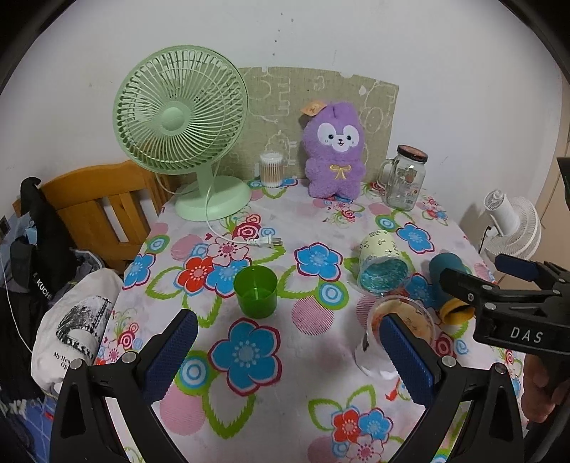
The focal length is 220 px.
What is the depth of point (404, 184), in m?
0.410
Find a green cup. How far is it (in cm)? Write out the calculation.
Pixel: (256, 282)
Edges: (255, 265), (255, 318)
Apparent size = 318 - 265 = 53 px
True size: about 6.6 cm
Depth = focal length * true size / apparent size = 220 * 6.6 / 53 = 27.4 cm
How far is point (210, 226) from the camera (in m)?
0.391
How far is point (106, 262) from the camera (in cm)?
65.4
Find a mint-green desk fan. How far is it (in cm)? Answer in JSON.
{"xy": [181, 107], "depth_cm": 22.6}
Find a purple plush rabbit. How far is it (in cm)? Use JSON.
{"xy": [333, 137], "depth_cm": 40.5}
